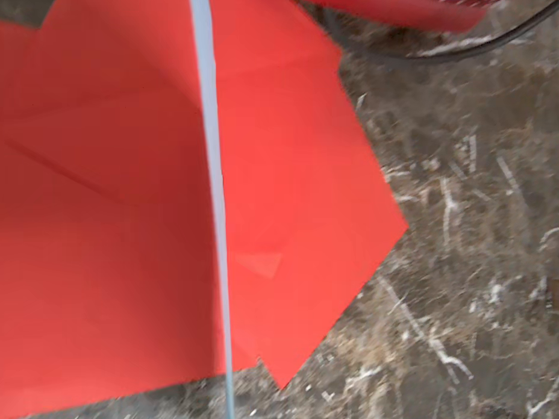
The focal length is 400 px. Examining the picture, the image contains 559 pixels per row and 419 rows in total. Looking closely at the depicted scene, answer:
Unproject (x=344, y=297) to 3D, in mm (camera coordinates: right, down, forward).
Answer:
(50, 67, 327)

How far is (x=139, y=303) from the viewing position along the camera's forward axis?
8.85 inches

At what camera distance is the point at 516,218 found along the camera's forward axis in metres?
0.511

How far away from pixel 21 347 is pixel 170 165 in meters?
0.126

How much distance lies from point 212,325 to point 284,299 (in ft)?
0.200

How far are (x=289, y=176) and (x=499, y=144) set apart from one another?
1.025 feet

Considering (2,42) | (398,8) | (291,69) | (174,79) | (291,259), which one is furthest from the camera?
(398,8)

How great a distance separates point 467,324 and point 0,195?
0.427m

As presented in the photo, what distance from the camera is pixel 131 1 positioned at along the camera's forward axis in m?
0.246

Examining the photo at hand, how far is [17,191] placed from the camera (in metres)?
0.194

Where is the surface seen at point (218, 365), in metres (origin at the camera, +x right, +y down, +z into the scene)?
(-0.040, 0.095, 0.251)

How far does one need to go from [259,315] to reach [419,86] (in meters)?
0.268

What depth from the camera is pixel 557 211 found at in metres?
0.580

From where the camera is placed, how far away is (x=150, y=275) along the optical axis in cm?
23.1

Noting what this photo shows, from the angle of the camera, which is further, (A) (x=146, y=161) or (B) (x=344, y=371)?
(B) (x=344, y=371)

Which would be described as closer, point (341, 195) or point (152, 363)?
point (152, 363)

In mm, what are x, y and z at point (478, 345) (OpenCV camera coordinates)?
(206, 136, 440)

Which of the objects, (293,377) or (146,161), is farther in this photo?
(293,377)

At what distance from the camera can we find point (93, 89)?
225mm

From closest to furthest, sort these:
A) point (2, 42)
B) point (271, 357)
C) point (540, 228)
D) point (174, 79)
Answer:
1. point (2, 42)
2. point (174, 79)
3. point (271, 357)
4. point (540, 228)

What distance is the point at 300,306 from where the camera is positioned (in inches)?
11.77

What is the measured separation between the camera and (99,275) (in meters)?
0.213

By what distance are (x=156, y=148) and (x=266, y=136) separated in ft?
0.278
